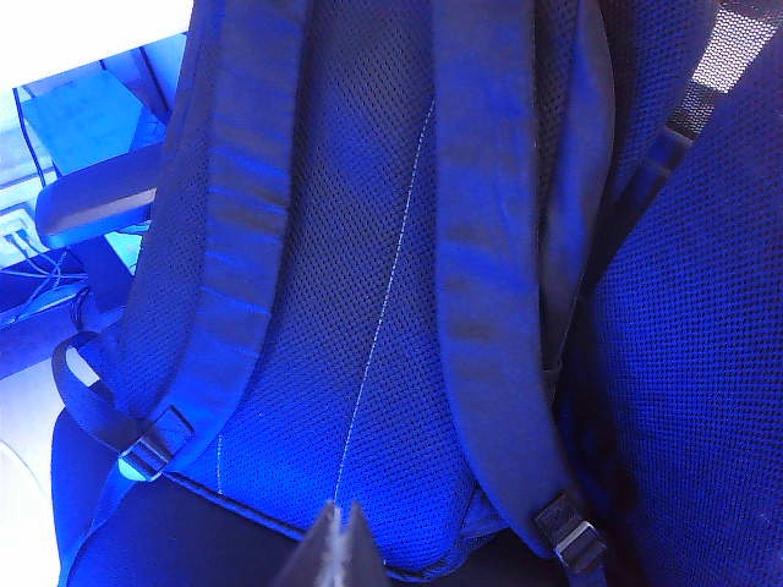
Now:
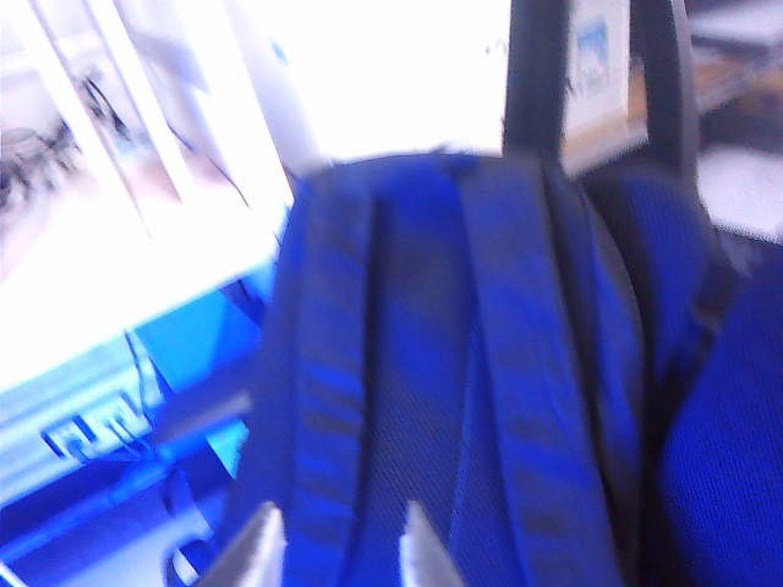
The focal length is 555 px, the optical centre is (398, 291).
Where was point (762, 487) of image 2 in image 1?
[708, 303]
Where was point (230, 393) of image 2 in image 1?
[135, 186]
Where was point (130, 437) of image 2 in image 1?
[33, 251]
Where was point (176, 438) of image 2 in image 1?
[68, 225]
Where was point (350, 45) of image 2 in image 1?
out of view
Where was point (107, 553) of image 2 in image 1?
[12, 368]
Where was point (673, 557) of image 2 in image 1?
[594, 375]
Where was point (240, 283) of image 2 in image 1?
[158, 86]
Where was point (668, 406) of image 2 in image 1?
[621, 223]
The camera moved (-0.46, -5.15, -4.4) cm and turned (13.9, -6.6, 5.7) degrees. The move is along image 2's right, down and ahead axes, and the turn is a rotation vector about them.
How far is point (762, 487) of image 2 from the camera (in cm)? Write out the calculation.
Same point in image 1: (708, 303)
Lens distortion: small
Corrected for the turn = (708, 303) rotated by (-13.9, 6.6, -5.7) degrees = (816, 409)
Shift in y = 409 − 487 = -78 px
Pixels from centre = 409 − 291 = 118 px
Depth = (focal length × move down − pixels from centre × move ahead) / shift = (555 × (-5.15) − 118 × (-4.4)) / (-78) = (-2858.25 − (-519.2)) / (-78) = -2339.05 / (-78) = 30.0 cm
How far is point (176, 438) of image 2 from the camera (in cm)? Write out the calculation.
Same point in image 1: (68, 225)
Lens distortion: small
Corrected for the turn = (68, 225) rotated by (-13.9, 6.6, -5.7) degrees = (149, 389)
Shift in y = 389 − 438 = -49 px
Pixels from centre = 389 − 291 = 98 px
Depth = (focal length × move down − pixels from centre × move ahead) / shift = (555 × (-5.15) − 98 × (-4.4)) / (-49) = (-2858.25 − (-431.2)) / (-49) = -2427.05 / (-49) = 49.5 cm
